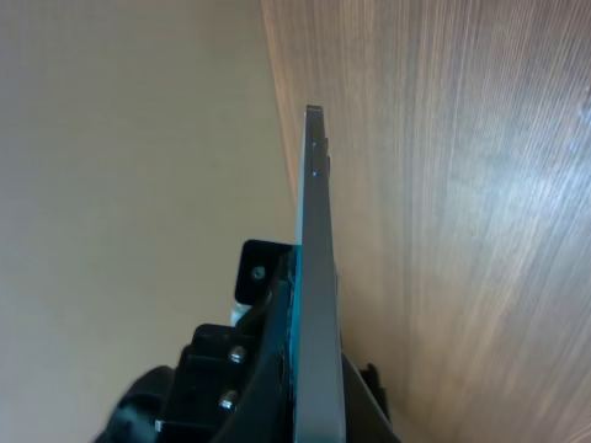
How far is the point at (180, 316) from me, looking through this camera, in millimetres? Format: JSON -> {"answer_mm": 664}
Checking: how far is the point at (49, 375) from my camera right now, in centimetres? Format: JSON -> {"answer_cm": 55.0}
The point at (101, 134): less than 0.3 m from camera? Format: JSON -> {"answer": false}
